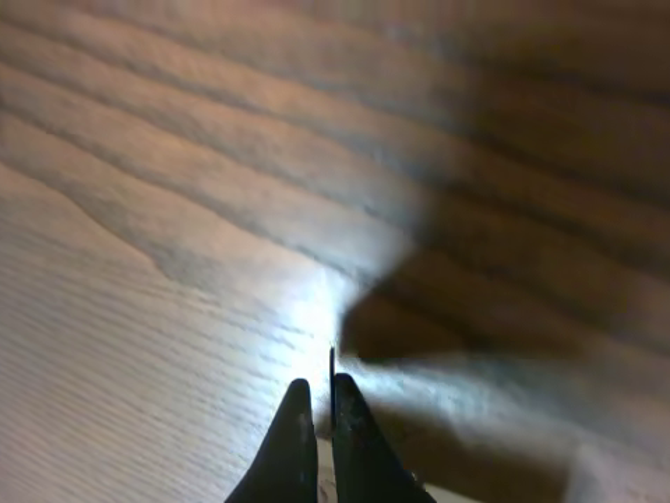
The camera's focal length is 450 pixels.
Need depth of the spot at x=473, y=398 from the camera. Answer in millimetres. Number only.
101
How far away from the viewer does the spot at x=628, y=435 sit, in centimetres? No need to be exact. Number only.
9
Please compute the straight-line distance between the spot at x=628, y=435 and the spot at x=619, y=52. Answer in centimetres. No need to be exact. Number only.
7
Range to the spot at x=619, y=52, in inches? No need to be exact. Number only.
3
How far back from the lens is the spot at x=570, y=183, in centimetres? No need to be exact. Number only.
8
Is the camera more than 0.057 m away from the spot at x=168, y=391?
Yes.
